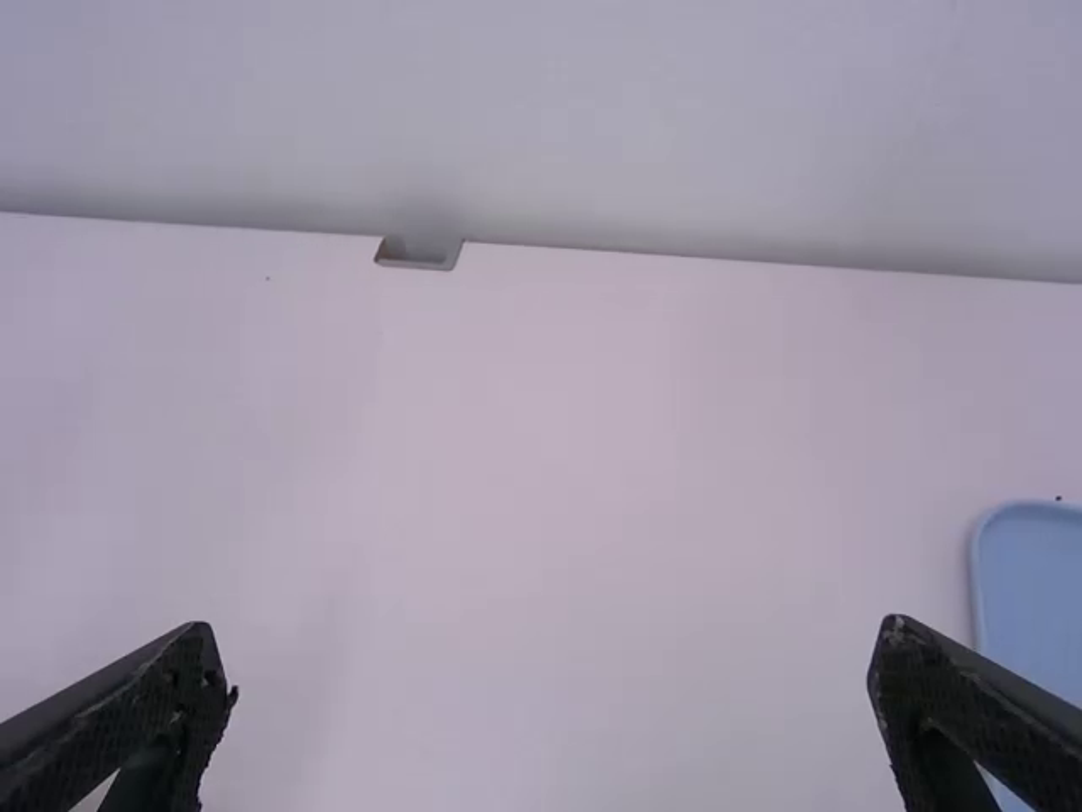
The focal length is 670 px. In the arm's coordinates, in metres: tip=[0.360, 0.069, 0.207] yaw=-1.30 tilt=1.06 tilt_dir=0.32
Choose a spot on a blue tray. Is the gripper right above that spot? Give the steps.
Blue tray: pixel (1037, 584)
Going straight down, the gripper lands at: (603, 802)
Error right in the picture ≈ 0.220 m
Error up in the picture ≈ 0.089 m
Picture right, in the arm's axes = (cos(yaw), sin(yaw)) = (cos(-1.30), sin(-1.30)) = (0.267, -0.964)
Picture up, in the arm's axes = (-sin(yaw), cos(yaw)) = (0.964, 0.267)
Move = error right × picture right + error up × picture up = 0.220 × (0.267, -0.964) + 0.089 × (0.964, 0.267) = (0.145, -0.188) m
Goal = tip + move = (0.360, 0.069) + (0.145, -0.188) = (0.505, -0.119) m
Length of the move = √(0.145² + (-0.188)²) = 0.237 m
Lined up (within 0.02 m)? 0.237 ≥ 0.02, so no
